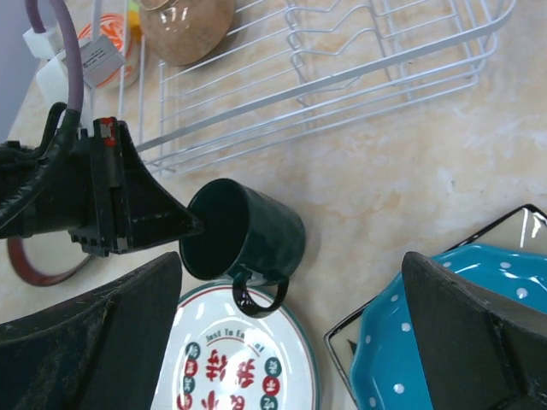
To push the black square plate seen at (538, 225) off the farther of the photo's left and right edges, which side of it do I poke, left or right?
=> right
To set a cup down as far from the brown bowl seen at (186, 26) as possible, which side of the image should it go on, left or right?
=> right
